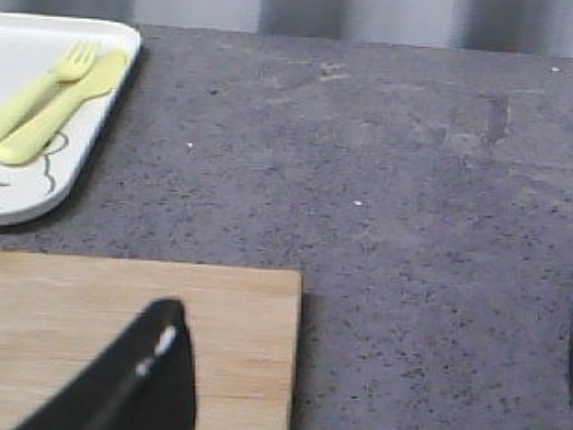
What's the distance to point 566,263 from the camera position? Give it in cm.
=> 49.2 centimeters
What's the distance to point 542,112 from the camera position? Give it in cm.
=> 64.5 centimeters
What's the distance to point 406,308 from the camera position? Give it in cm.
=> 45.4 centimeters
What's the distance to point 549,97 from the camera position? Give it in cm.
=> 66.7 centimeters
What's the distance to point 23,417 from the camera position? Give it in cm.
=> 36.7 centimeters
What's the distance to point 453,133 from the camera position? Give it in cm.
=> 61.2 centimeters
Estimate depth: point 412,103. Give it in cm.
=> 64.7 centimeters
